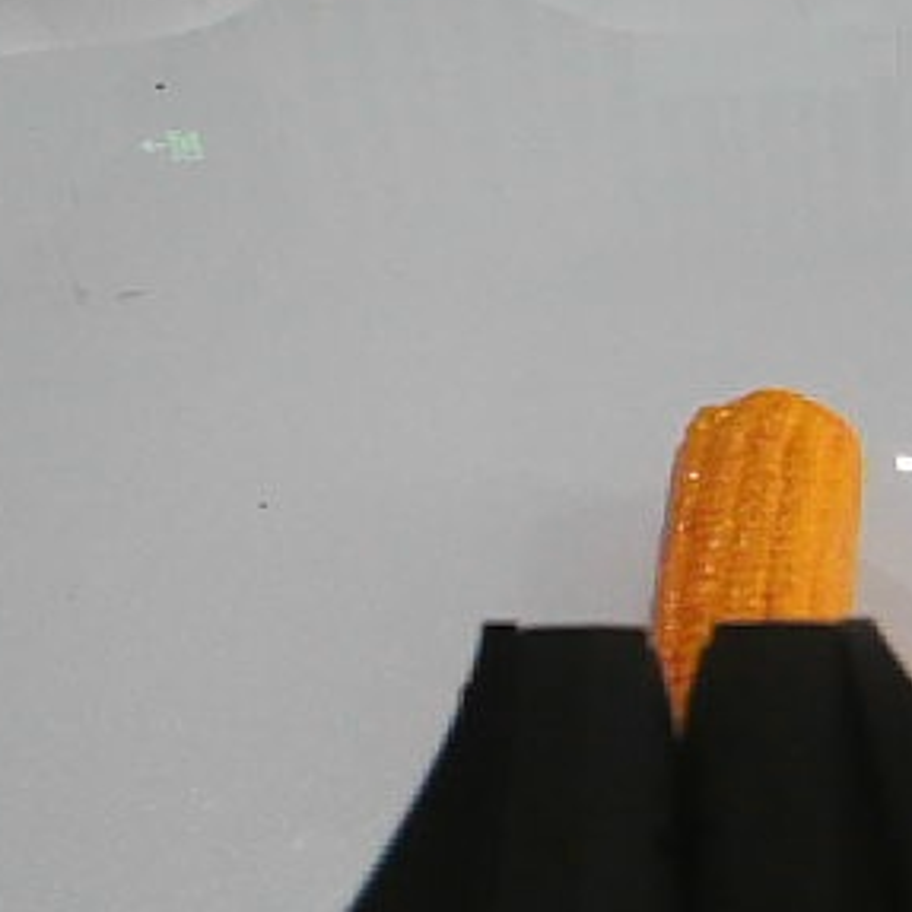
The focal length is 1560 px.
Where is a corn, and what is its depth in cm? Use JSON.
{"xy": [761, 497], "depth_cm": 35.1}
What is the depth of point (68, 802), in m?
0.35
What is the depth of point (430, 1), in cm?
83.3
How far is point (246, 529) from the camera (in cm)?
43.4
